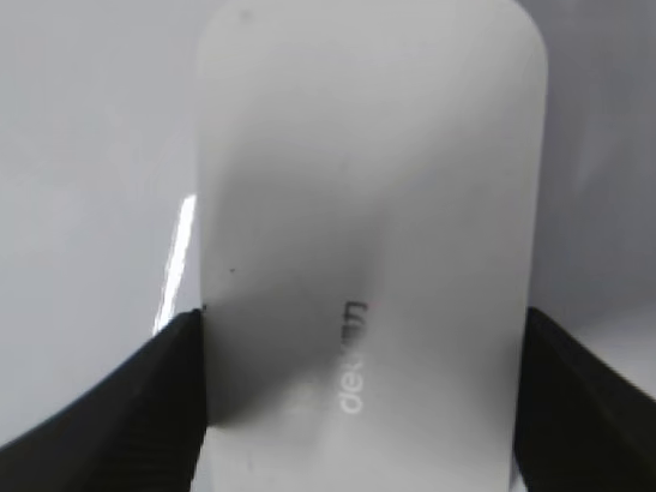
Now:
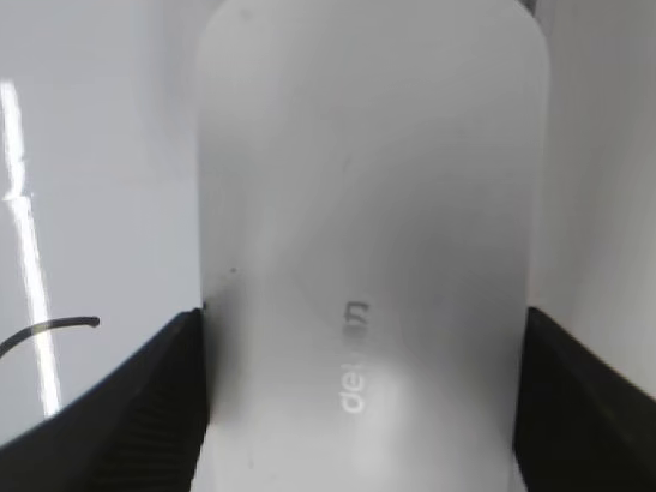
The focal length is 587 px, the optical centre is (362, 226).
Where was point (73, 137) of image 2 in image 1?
out of view
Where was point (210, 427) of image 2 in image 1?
moved
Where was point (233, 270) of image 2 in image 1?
moved
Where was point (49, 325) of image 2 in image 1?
out of view
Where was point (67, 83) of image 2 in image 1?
out of view
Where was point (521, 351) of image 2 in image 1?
on the gripper
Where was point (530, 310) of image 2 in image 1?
on the gripper
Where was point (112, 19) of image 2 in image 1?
out of view
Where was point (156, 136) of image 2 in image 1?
out of view
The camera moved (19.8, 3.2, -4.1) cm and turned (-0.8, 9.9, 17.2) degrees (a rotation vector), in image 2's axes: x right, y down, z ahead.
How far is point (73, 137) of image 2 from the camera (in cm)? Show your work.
Same point in image 1: out of view, so can't triangulate
Estimated depth ≈ 17.0 cm
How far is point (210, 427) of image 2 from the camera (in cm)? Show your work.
Same point in image 1: it moved, so can't triangulate
Estimated depth ≈ 11.8 cm
